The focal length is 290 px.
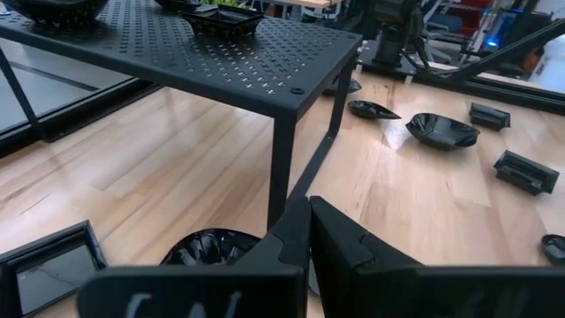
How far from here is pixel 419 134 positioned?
40.4 cm

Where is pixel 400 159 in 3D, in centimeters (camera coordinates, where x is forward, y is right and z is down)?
(38.4, 15.6, -0.4)

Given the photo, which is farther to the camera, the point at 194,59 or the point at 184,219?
the point at 184,219

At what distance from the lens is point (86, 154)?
0.338 m

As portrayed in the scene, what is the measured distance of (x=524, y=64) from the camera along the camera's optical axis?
296.2 cm

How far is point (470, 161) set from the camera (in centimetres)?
39.6

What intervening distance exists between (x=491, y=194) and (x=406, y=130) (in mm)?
150

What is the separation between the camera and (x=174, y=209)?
0.282 metres

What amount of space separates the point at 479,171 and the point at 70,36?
478mm

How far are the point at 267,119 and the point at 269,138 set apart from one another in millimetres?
50

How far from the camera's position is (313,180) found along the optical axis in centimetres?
33.5

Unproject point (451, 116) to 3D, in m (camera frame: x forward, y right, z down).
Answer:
(0.503, 0.295, -0.082)

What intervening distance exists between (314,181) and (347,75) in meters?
0.141

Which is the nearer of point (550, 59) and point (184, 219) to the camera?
point (184, 219)

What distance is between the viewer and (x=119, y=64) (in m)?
0.213

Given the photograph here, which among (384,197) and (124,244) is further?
(384,197)

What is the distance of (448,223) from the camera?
0.980 ft
